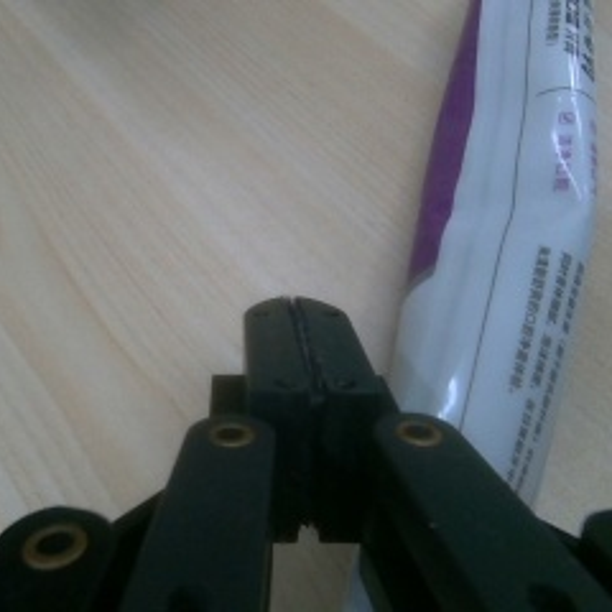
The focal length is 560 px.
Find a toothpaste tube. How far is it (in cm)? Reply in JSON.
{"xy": [503, 235], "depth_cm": 11.2}
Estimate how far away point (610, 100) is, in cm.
15.9
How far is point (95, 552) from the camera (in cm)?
5.4
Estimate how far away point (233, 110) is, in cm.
16.8
